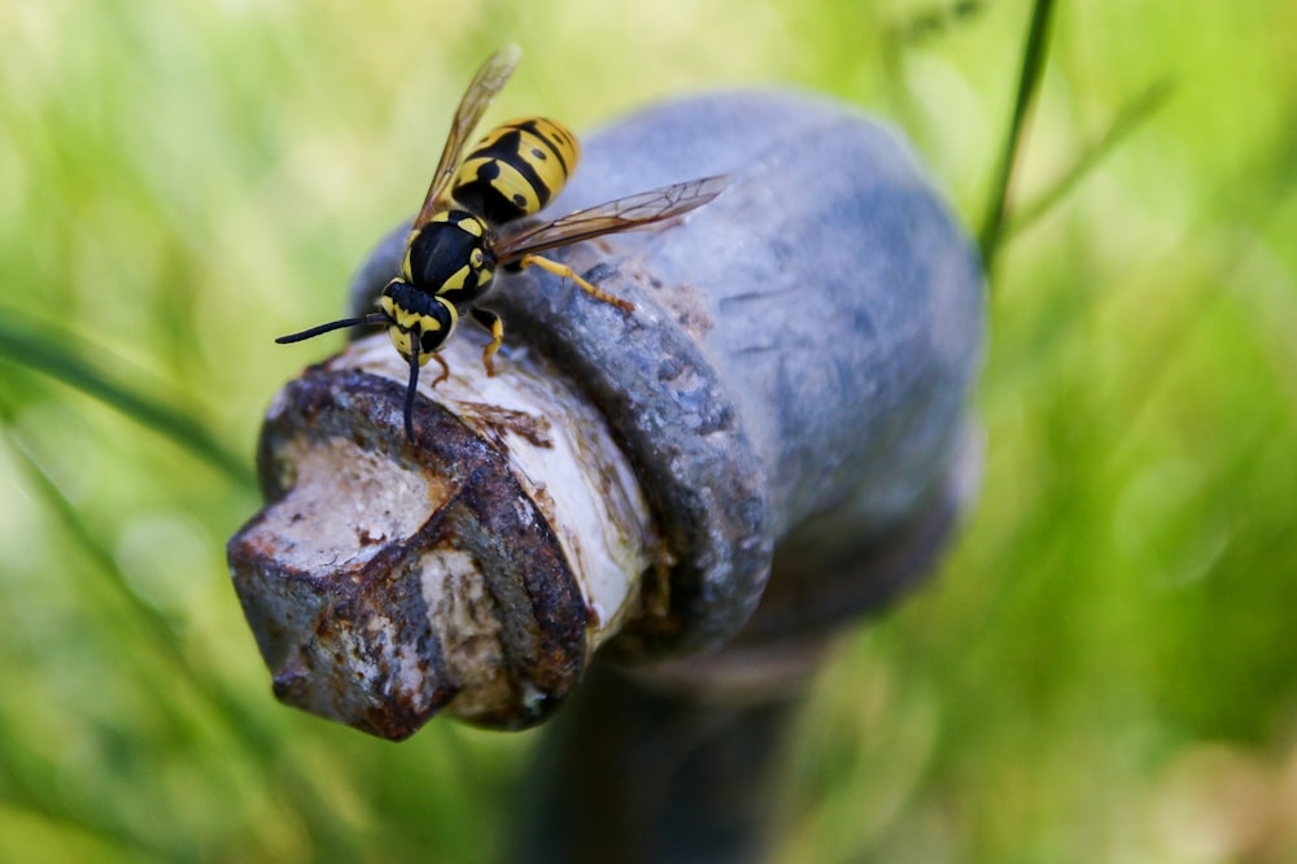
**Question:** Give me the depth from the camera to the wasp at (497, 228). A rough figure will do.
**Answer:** around 101 mm

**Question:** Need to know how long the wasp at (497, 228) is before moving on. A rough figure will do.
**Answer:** around 18 mm

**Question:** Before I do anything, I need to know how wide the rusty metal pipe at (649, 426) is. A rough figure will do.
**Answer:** around 27 mm

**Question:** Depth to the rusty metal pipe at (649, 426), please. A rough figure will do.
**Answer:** around 85 mm

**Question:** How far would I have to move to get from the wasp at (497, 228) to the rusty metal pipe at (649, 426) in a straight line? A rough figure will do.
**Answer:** around 21 mm

